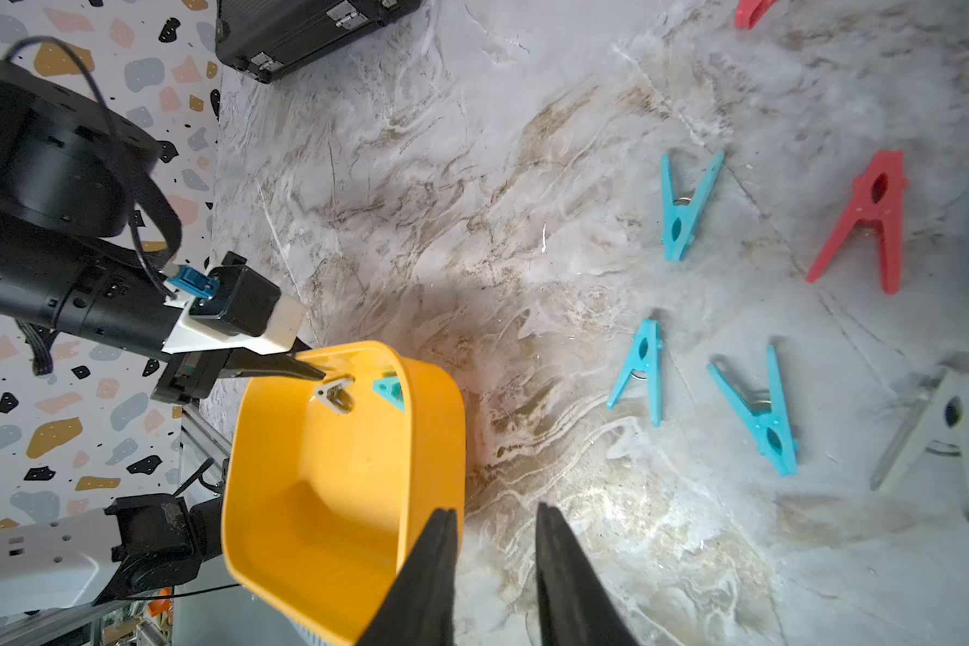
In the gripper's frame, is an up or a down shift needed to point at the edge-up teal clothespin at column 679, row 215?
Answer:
Move the gripper up.
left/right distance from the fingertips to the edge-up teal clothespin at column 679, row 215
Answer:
Close to 9.7 cm to the right.
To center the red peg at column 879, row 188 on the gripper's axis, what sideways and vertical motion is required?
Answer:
You'd move 16.4 cm to the right and 6.4 cm up.
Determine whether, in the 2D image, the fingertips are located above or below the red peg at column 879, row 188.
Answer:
In the 2D image, the fingertips are below the red peg at column 879, row 188.
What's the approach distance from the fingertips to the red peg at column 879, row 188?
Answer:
I'd say 10.4 cm.
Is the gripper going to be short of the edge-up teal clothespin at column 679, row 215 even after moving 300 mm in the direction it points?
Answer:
No
